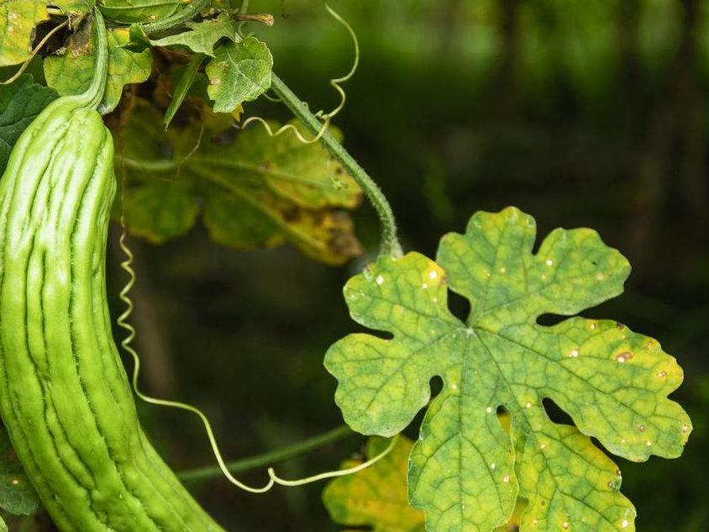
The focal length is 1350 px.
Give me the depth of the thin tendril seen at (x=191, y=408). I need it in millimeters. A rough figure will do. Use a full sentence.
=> Along the camera's viewing axis, the thin tendril seen at (x=191, y=408) is 547 millimetres out.
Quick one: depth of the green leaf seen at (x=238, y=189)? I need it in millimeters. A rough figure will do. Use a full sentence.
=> Measured from the camera, the green leaf seen at (x=238, y=189) is 667 millimetres away.
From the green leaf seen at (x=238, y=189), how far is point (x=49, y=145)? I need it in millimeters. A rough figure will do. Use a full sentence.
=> The direct distance between the green leaf seen at (x=238, y=189) and point (x=49, y=145) works out to 203 millimetres.
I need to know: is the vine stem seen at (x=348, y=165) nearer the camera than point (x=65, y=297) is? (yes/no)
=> No.
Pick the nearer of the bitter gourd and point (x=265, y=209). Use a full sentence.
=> The bitter gourd and point (x=265, y=209) differ in depth, and the closer of them is the bitter gourd.
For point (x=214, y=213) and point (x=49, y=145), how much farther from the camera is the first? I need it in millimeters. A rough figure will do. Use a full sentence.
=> Taking point (x=49, y=145) as the reference, point (x=214, y=213) is farther away by 216 millimetres.
